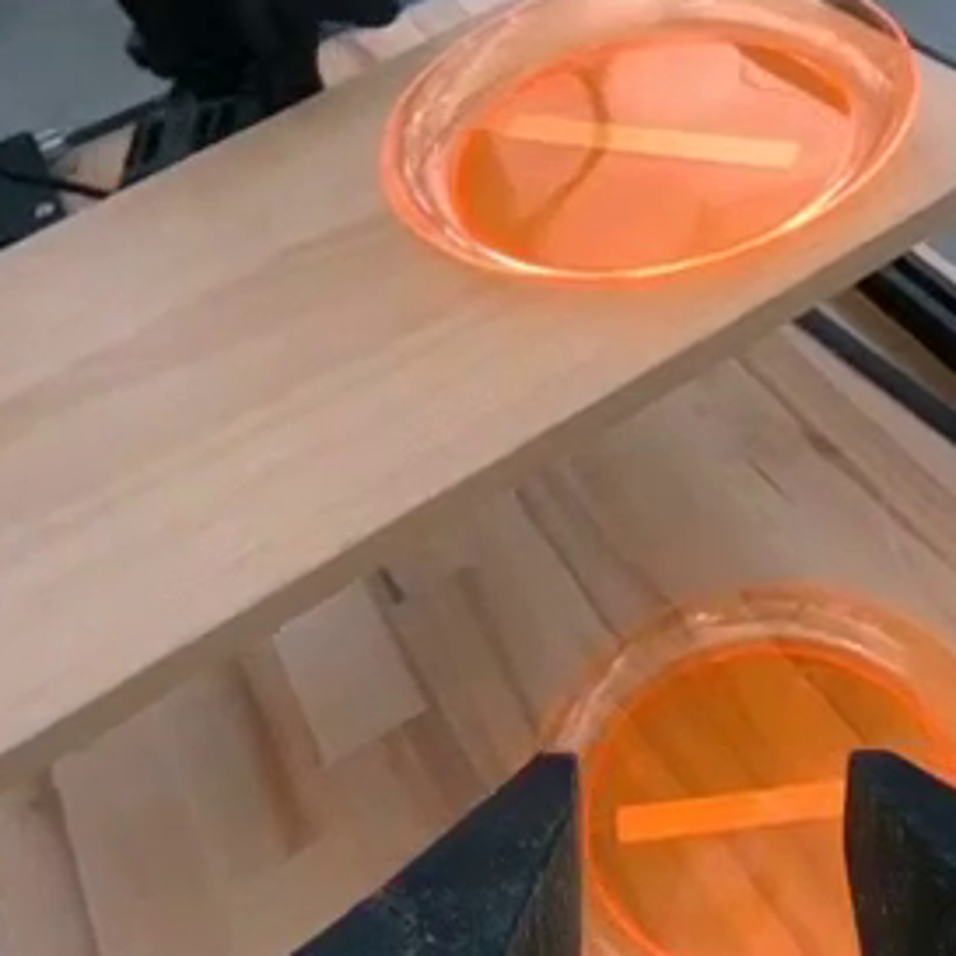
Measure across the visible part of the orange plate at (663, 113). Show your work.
Real size ≈ 15.9 cm
Edges: (384, 158), (915, 82)
Apparent size = √((915 − 384)² + (158 − 82)²) = 536 px
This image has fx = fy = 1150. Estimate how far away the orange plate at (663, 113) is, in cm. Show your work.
Depth = focal length × real size ÷ apparent size = 1150 × 15.9 ÷ 536 = 34.1 cm
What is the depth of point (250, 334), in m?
0.324
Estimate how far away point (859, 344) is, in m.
0.483
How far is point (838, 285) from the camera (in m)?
0.303
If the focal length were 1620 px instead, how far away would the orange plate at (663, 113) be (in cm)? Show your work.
Depth = focal length × real size ÷ apparent size = 1620 × 15.9 ÷ 536 = 48.1 cm
